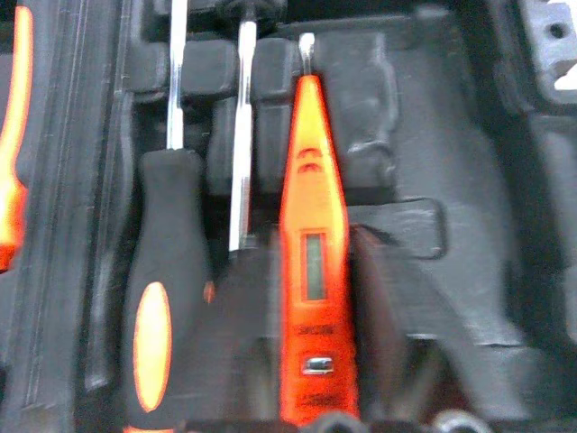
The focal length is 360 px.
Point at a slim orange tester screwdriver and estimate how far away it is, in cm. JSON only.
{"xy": [317, 345], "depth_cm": 8.2}
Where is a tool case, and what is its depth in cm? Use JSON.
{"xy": [453, 124], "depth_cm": 11.8}
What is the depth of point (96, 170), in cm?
9.4
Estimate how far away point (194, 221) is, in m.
0.093
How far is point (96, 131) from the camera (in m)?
0.097
